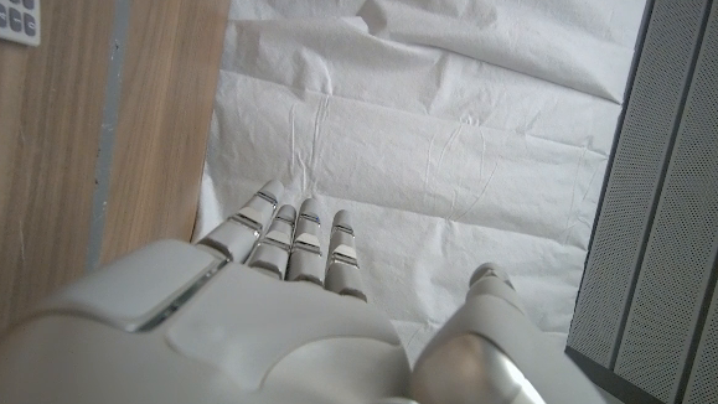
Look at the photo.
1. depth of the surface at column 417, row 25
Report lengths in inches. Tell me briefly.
Approximately 21 inches.
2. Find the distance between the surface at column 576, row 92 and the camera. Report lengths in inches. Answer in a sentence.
That's 25 inches.
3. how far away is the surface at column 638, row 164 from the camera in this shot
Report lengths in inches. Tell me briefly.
Roughly 47 inches.
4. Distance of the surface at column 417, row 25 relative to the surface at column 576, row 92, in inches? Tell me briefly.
roughly 15 inches
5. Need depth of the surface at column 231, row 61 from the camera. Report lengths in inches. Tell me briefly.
Roughly 19 inches.
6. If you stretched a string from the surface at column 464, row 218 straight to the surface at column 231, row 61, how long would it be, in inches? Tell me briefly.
Approximately 21 inches.
